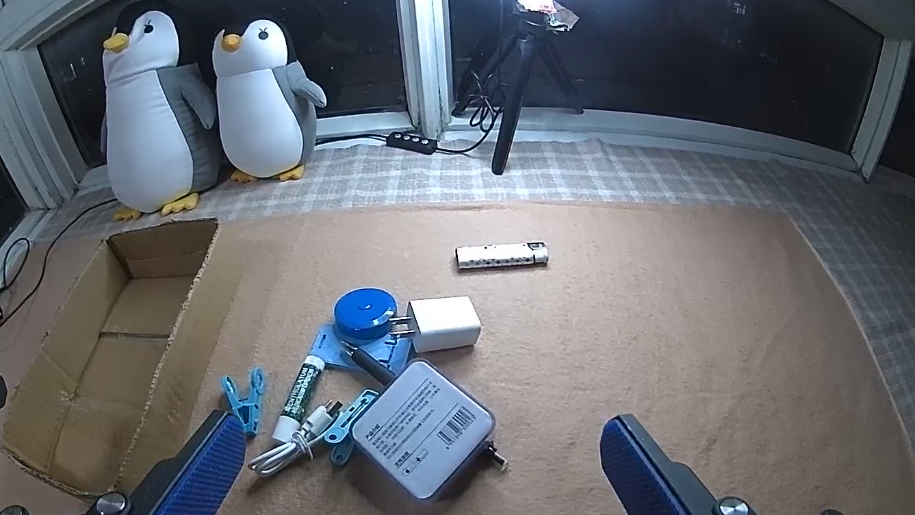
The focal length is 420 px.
Project the centers of the blue clip and the white charger plug onto the image's horizontal axis. Which end of the resulting interval, left or right, comes from the blue clip?
Answer: left
From the camera's spot, on which side of the white charger plug should I tell someone to look for the blue clip, left or right?
Answer: left
If someone meant to list the round blue tape measure and the white lighter from right to left but mistakenly went left to right, which would they name first, the white lighter or the round blue tape measure?
Answer: the round blue tape measure
To start with the rightmost of the two items in the image, which should the arm pick up, the round blue tape measure or the white lighter?
Answer: the white lighter
